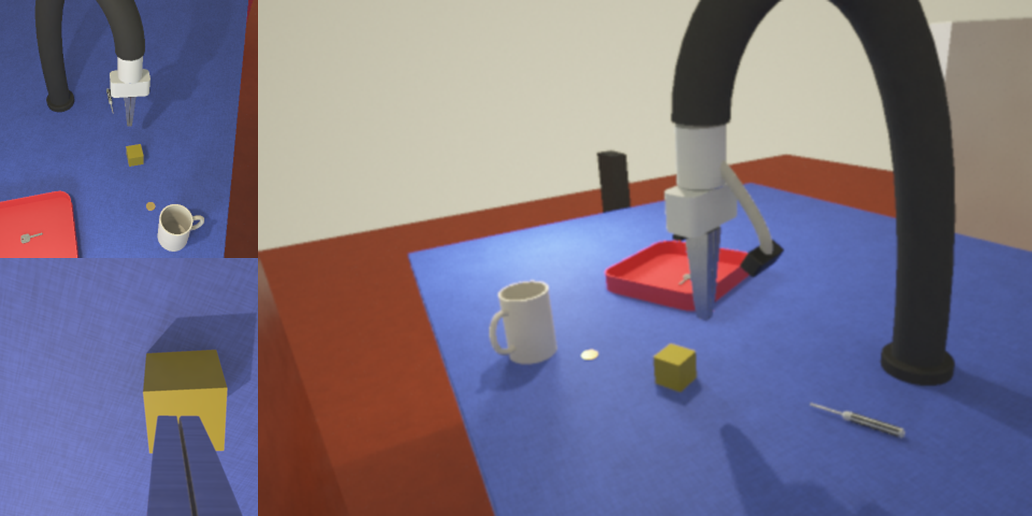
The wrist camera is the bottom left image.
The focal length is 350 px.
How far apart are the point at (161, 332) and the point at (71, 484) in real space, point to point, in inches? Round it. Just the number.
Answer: 6
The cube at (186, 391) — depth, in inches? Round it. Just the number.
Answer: 7
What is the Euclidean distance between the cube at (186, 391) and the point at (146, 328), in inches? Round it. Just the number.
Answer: 2
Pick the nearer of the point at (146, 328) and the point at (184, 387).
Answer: point at (184, 387)
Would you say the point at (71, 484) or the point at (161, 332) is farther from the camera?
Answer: point at (71, 484)
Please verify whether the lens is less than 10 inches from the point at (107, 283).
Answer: Yes
